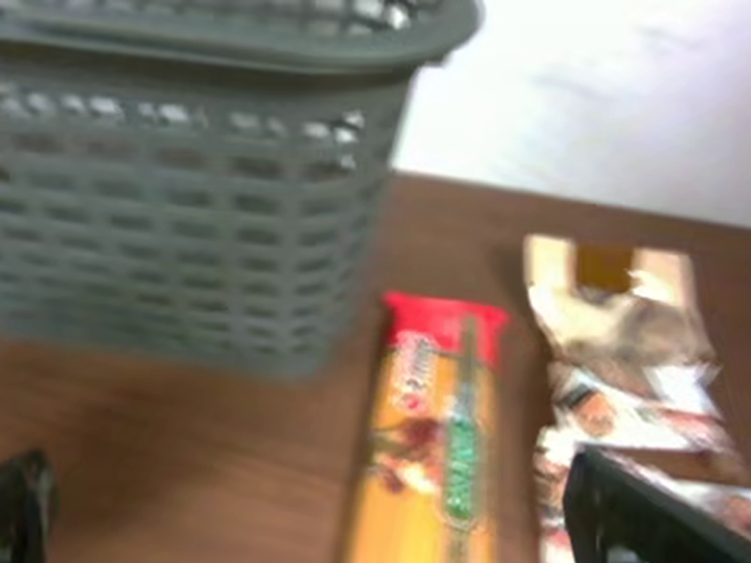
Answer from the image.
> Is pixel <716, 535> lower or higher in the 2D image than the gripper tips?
lower
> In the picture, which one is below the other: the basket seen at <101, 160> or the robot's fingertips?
the robot's fingertips
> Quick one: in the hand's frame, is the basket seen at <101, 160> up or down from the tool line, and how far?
up: 22mm
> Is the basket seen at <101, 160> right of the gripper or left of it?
left
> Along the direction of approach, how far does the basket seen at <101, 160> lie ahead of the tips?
approx. 182mm
